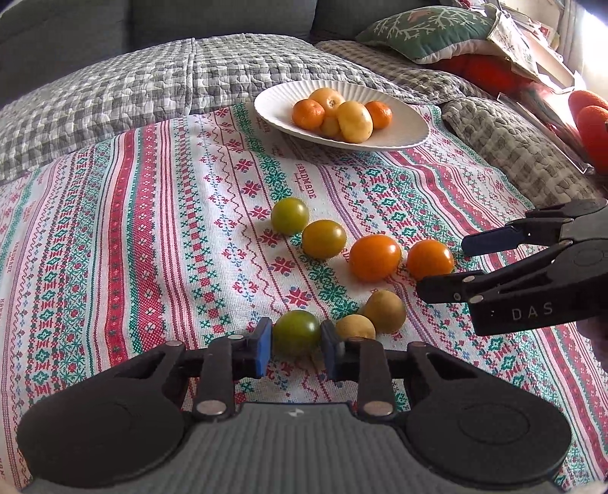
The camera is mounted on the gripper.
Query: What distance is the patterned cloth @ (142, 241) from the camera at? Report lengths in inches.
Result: Looks like 7.5 inches.
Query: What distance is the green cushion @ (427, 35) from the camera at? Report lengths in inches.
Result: Looks like 16.0 inches.
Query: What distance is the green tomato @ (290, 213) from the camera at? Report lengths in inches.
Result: Looks like 8.0 inches.
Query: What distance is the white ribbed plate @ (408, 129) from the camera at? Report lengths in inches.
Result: Looks like 11.8 inches.
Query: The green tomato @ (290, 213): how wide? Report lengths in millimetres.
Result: Probably around 28 millimetres.
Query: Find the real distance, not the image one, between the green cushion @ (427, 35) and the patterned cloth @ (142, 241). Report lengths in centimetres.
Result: About 64.2 centimetres apart.
